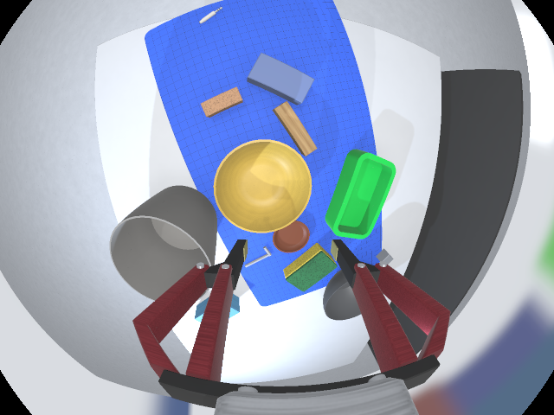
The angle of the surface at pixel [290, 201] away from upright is 44 deg.
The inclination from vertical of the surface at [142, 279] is 2 deg.
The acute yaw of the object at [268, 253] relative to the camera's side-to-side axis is 28 deg.
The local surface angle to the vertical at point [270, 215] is 43 deg.
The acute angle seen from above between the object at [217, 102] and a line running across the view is 22 deg.
